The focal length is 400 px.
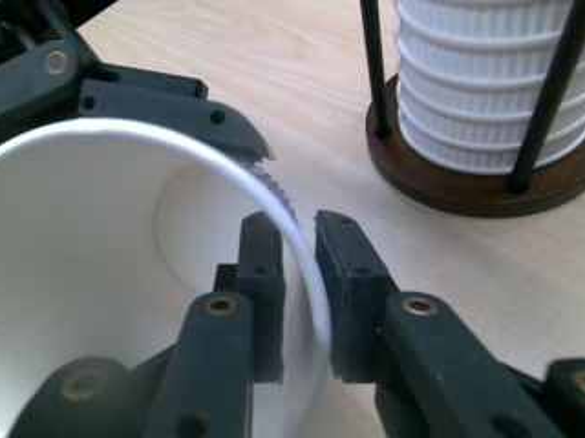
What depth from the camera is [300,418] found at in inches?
3.02

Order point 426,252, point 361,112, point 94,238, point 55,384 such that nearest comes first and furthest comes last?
point 55,384 < point 94,238 < point 426,252 < point 361,112

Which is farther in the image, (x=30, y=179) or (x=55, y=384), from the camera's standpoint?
(x=30, y=179)

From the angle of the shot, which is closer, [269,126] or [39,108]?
[39,108]

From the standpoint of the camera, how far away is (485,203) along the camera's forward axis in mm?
170

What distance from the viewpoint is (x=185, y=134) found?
7.2cm

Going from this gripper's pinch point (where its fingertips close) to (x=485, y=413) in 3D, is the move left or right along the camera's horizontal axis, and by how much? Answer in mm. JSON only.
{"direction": "right", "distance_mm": 23}

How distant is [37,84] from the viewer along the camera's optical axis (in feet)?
0.227

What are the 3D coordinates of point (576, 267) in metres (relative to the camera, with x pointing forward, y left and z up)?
(0.158, -0.107, -0.018)

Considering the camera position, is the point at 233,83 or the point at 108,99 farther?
the point at 233,83

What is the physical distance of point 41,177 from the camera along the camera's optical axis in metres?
0.080

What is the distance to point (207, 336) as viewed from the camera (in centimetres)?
5.9

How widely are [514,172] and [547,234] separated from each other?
30 millimetres

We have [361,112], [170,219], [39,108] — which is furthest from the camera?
[361,112]

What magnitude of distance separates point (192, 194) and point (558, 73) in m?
0.118

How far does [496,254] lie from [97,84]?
0.158 metres

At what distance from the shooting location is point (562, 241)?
164mm

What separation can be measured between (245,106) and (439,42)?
0.150 meters

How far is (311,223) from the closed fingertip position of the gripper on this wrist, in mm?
85

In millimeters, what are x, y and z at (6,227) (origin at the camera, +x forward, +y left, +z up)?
(81, 62, -2)

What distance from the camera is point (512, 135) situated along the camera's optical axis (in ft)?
0.511

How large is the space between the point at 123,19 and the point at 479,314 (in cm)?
42.8

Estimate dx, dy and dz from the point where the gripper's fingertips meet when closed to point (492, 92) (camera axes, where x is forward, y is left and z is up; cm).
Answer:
(3.0, -6.9, 5.0)

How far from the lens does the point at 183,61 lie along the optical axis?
1.047 feet

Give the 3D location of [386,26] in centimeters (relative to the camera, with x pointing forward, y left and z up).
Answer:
(27.5, -6.4, 13.2)

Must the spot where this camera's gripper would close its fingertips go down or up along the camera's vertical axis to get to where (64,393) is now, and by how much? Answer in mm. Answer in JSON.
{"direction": "down", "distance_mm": 16}

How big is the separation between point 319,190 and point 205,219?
80mm
